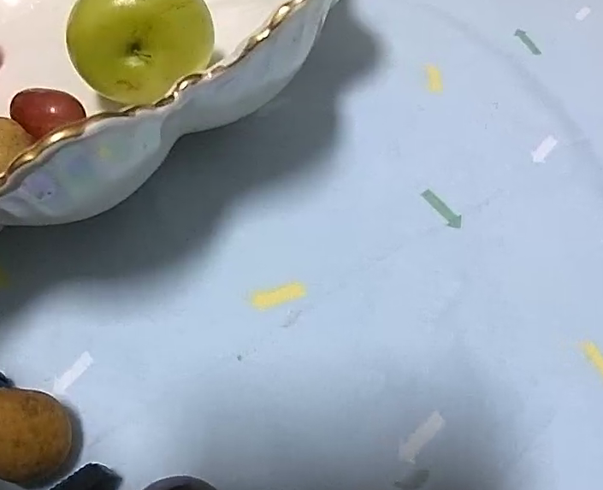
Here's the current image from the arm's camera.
> When you look at this picture and think about how far things are from the camera, which would you say is nearer, the surface at x=168, y=245 or the surface at x=286, y=38?
the surface at x=286, y=38
> Given the surface at x=574, y=236 and the surface at x=12, y=469, return the one farther from the camera.
the surface at x=574, y=236
> I want the one farther from the camera, the surface at x=218, y=251 or the surface at x=131, y=147.
the surface at x=218, y=251
> Find the depth of the surface at x=304, y=181.
6.5 inches
> Using depth, how far is the surface at x=574, y=236 from the surface at x=304, y=181?
3.5 inches
> Any idea how far the surface at x=286, y=38 is from the surface at x=218, y=251?
2.6 inches
